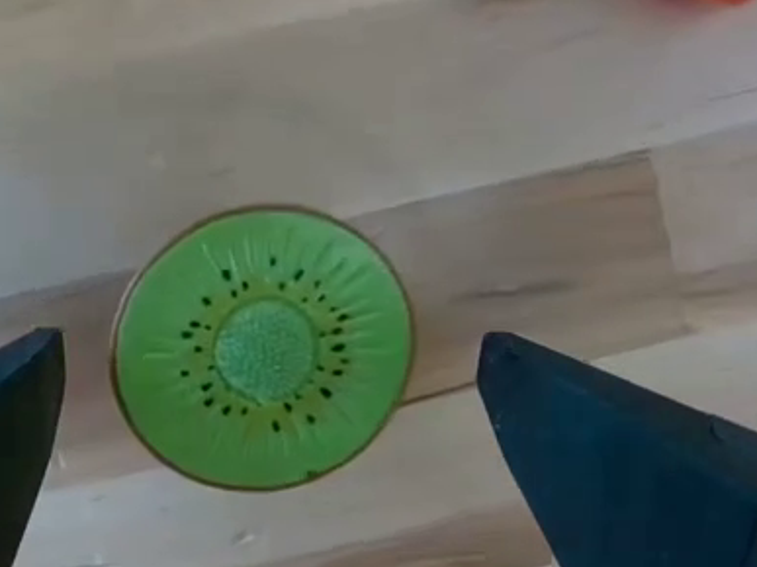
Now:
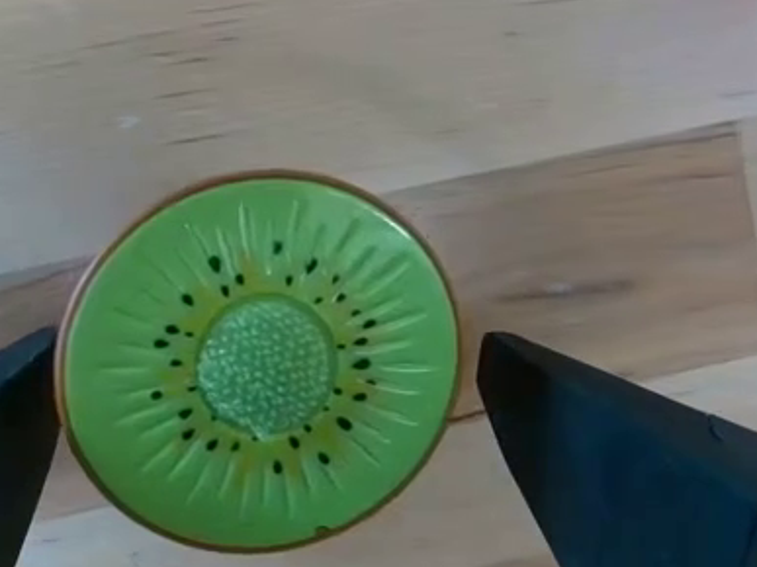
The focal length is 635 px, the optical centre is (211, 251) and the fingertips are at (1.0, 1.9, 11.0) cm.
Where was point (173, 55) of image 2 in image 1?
[191, 110]
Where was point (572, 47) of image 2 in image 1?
[511, 93]
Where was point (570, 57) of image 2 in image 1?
[509, 101]
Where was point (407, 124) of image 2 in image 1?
[378, 159]
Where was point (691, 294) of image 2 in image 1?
[619, 290]
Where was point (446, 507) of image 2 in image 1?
[422, 467]
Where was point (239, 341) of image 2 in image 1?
[245, 332]
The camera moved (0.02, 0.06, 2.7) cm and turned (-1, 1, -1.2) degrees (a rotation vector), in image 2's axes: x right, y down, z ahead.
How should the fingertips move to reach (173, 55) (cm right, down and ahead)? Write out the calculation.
Same point in image 1: (191, 110)
Lens distortion: small
Without the rotation = (191, 110) rotated by (1, -1, 1.2) degrees = (183, 98)
Parallax in y = 98 − 55 = 43 px
Pixels from centre = 98 − 251 = -153 px
Depth = (focal length × move down − pixels from centre × move ahead) / parallax = (635 × 0.06 − (-153) × 2.7) / 43 = (38.1 − (-413.1)) / 43 = 451.2 / 43 = 10.5 cm
Right of the camera = (x − centre x) × depth / focal length = (173 − 211) × 10.5 / 635 = -0.6 cm
Down from the camera = (y − centre y) × depth / focal length = (55 − 251) × 10.5 / 635 = -3.2 cm
Offset = (right, down, depth) − fingertips = (-0.6, -3.2, 10.5) − (1.0, 1.9, 11.0) = (-1.6, -5.1, -0.5) cm
Between the fingers? no
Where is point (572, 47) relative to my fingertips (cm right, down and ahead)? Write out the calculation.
Same point in image 1: (511, 93)
Lens distortion: small
Without the rotation = (511, 93) rotated by (1, -1, 1.2) degrees = (502, 89)
Parallax in x = 502 − 572 = -70 px
Pixels from centre = 502 − 211 = 291 px
Depth = (focal length × move right − pixels from centre × move ahead) / parallax = (635 × 0.02 − 291 × 2.7) / (-70) = (12.7 − 785.7) / (-70) = -773 / (-70) = 11.0 cm
Right of the camera = (x − centre x) × depth / focal length = (572 − 211) × 11.0 / 635 = 6.3 cm
Down from the camera = (y − centre y) × depth / focal length = (47 − 251) × 11.0 / 635 = -3.5 cm
Offset = (right, down, depth) − fingertips = (6.3, -3.5, 11.0) − (1.0, 1.9, 11.0) = (5.3, -5.4, 0.0) cm
Between the fingers? no
